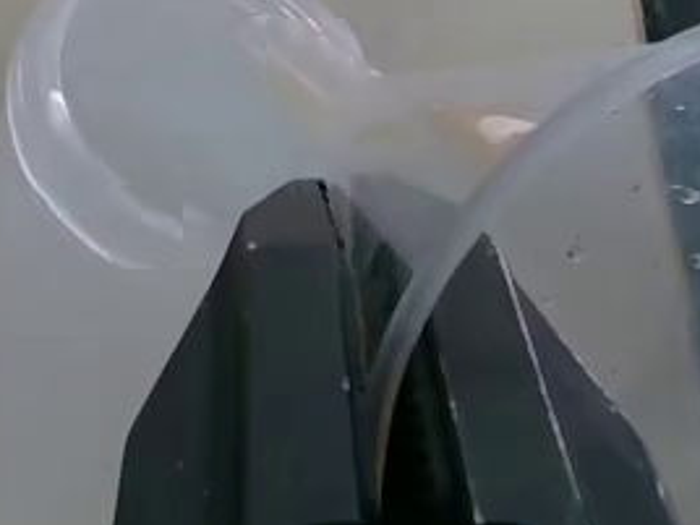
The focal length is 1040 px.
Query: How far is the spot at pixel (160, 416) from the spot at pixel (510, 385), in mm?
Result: 22 millimeters
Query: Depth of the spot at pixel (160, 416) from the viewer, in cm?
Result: 6.7 centimeters
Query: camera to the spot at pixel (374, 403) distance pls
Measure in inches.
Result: 2.8 inches
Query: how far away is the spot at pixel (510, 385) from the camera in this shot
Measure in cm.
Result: 6.8 centimeters
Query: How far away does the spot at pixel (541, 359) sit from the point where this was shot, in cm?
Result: 7.0 centimeters
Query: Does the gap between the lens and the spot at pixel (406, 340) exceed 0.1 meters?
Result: no
